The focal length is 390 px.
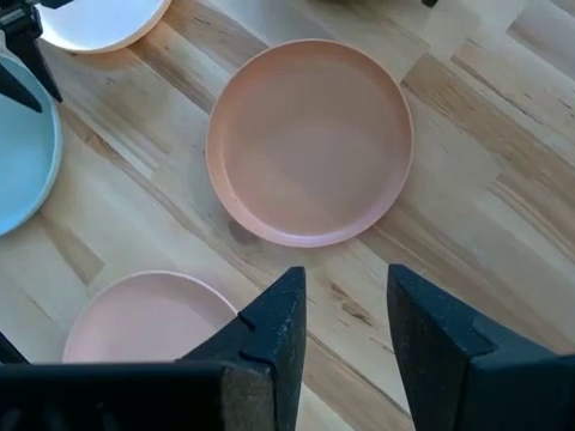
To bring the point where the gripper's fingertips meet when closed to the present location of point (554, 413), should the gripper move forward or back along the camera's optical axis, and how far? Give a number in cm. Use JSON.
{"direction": "back", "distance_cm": 6.7}

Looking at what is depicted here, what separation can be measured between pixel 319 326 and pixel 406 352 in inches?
10.87

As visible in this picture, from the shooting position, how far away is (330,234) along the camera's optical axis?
0.357 m

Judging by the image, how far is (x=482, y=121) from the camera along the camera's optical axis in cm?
33.1

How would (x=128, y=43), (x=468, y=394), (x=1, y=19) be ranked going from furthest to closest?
(x=128, y=43), (x=1, y=19), (x=468, y=394)

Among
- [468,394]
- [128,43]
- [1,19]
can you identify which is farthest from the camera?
[128,43]

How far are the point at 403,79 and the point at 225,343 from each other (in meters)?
0.339

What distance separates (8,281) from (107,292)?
120mm

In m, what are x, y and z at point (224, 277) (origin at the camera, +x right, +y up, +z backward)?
(-0.059, -0.059, -0.377)

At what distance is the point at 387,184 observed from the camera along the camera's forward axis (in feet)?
1.137

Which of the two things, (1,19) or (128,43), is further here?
(128,43)

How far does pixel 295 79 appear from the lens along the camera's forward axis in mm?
371

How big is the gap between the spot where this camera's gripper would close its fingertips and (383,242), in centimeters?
24.7

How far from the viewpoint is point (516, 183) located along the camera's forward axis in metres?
0.322

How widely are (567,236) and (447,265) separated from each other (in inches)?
3.99

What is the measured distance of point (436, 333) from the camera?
0.070 metres

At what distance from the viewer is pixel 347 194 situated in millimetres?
354

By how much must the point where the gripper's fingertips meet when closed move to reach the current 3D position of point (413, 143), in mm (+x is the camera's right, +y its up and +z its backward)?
(95, 83, -229)

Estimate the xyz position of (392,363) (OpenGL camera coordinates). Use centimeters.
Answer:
(9.3, -13.1, -33.8)

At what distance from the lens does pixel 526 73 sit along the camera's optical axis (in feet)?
1.065

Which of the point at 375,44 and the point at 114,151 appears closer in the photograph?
the point at 375,44

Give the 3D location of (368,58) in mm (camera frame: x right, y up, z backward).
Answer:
(73, 142, -345)

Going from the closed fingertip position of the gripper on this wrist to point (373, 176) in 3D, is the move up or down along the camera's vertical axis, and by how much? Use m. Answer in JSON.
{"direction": "up", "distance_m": 0.054}

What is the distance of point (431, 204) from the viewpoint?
337 millimetres

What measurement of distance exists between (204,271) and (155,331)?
0.078 meters

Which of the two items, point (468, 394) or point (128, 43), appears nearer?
point (468, 394)

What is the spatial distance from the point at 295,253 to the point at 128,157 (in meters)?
0.199
